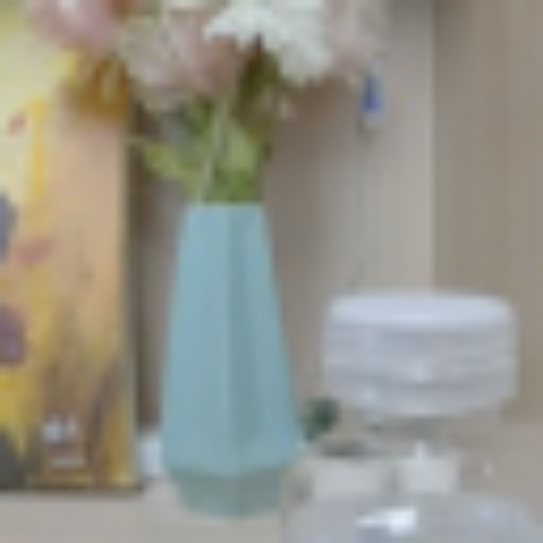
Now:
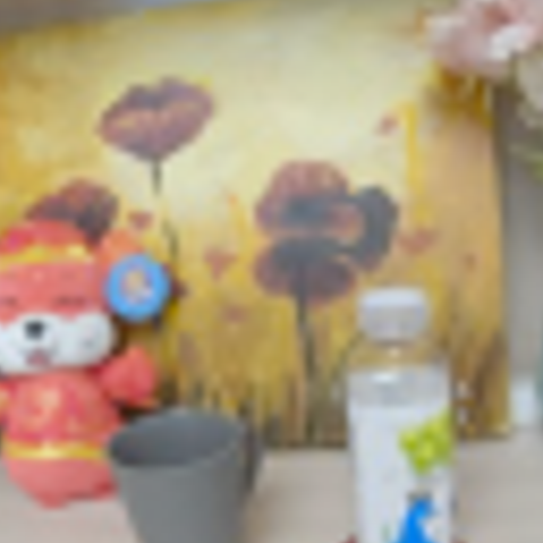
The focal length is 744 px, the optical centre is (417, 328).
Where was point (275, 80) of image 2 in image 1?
out of view
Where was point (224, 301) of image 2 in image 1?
out of view
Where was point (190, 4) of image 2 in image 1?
out of view
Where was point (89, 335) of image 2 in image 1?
out of view
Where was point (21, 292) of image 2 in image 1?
out of view
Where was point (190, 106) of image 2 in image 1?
out of view
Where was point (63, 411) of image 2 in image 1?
out of view
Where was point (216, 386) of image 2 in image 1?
out of view
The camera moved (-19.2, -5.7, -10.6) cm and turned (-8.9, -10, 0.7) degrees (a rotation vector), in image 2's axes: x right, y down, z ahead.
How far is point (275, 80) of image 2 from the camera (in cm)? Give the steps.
In image 1: out of view, so can't triangulate
Depth ≈ 60.7 cm
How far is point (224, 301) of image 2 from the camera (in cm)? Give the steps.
In image 1: out of view, so can't triangulate
Depth ≈ 62.1 cm
